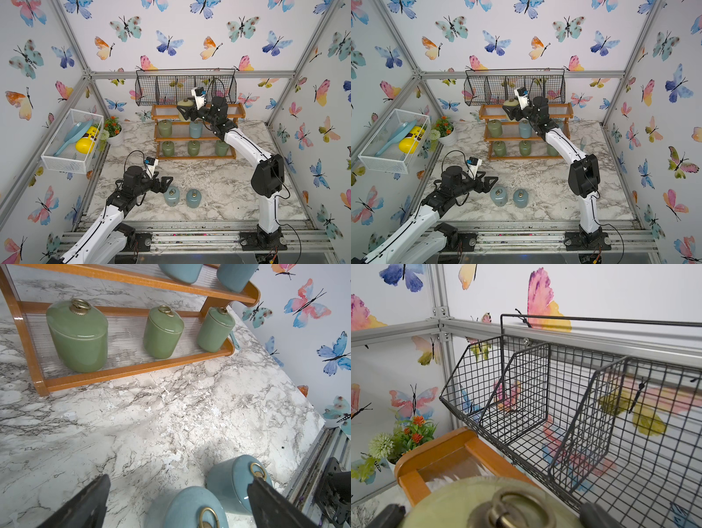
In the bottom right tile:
[request] Which is the more distant of pixel (388,350) and pixel (673,359)?
a: pixel (673,359) b: pixel (388,350)
[reply] b
[request] Where along the depth axis is pixel (570,295), counting from the camera?
a: 33 centimetres b: 17 centimetres
[reply] a
[request] Of pixel (689,304) and pixel (497,313), which lies nearer to the camera?
a: pixel (689,304) b: pixel (497,313)
[reply] a
[request] Estimate how far pixel (673,359) lies from pixel (388,350) in the physical scene.
a: 189 centimetres b: 58 centimetres c: 104 centimetres
[reply] b
[request] Checking: how far is pixel (661,425) from my camera right now?
a: 61 centimetres b: 31 centimetres
[reply] b
[request] how far pixel (497,313) from pixel (661,425)
a: 33 centimetres b: 49 centimetres c: 73 centimetres d: 22 centimetres
[reply] a
[request] distance from camera to pixel (440,525)?
a: 3 centimetres b: 2 centimetres c: 4 centimetres d: 7 centimetres
[reply] d
[request] what is distance between pixel (440,525) and pixel (689,304)
a: 104 centimetres b: 29 centimetres c: 68 centimetres d: 45 centimetres
[reply] b
